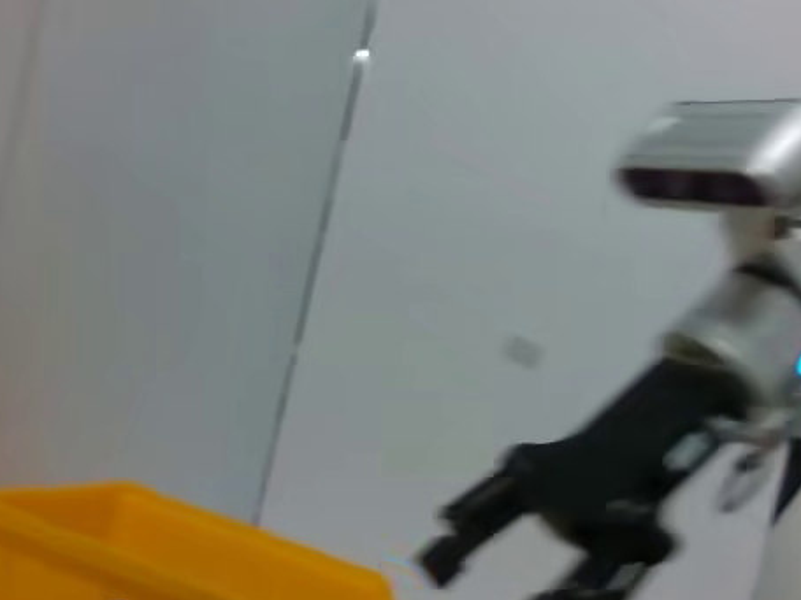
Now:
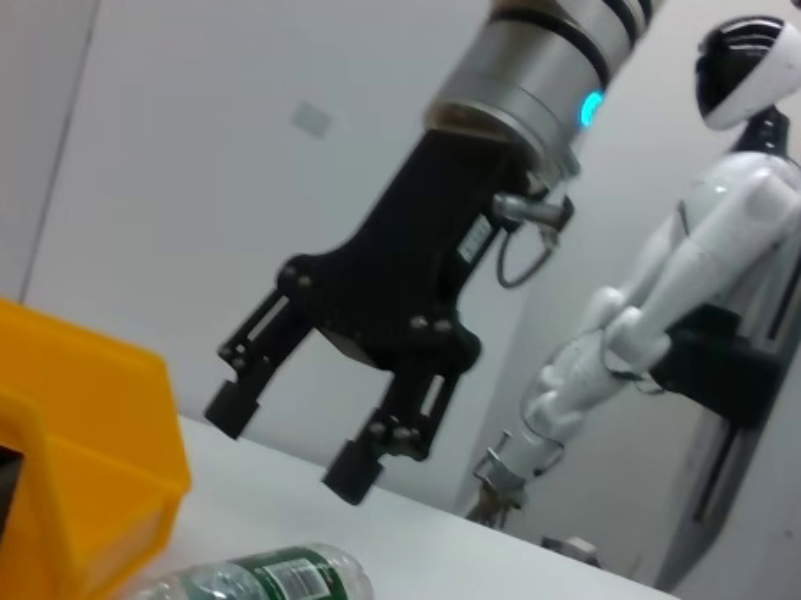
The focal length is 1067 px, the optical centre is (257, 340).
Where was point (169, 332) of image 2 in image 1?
[397, 561]
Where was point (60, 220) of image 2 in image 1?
[291, 453]
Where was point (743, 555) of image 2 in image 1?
out of view
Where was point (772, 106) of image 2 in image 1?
out of view
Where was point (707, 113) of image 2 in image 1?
out of view
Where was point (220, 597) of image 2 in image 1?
out of view
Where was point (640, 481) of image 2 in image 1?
out of view
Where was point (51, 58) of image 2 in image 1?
[284, 307]
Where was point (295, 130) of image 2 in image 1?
[515, 362]
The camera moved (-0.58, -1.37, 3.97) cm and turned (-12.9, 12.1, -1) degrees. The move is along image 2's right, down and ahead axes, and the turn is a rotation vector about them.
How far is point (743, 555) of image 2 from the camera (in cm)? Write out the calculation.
Match in image 1: out of view, so can't triangulate
Depth by eye ≈ 191.9 cm
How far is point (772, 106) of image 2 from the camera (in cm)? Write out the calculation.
Match in image 1: out of view, so can't triangulate
Depth by eye ≈ 193.1 cm
